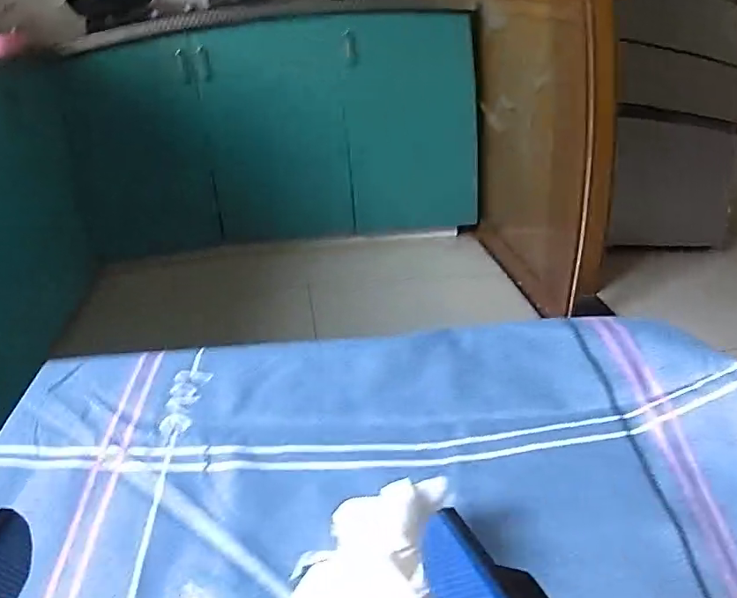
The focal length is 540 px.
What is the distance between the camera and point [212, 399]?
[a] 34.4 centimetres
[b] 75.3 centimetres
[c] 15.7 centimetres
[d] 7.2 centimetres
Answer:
[a]
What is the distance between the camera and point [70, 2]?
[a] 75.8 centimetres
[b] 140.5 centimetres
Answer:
[b]
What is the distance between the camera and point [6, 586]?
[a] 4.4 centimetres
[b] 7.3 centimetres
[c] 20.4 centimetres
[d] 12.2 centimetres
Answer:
[b]
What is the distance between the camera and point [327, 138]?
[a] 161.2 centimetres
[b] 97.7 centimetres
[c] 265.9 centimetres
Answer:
[a]
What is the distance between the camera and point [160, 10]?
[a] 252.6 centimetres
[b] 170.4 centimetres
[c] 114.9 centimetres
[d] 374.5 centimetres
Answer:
[b]
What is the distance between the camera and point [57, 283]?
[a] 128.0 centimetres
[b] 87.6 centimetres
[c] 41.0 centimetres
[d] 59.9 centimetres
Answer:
[a]
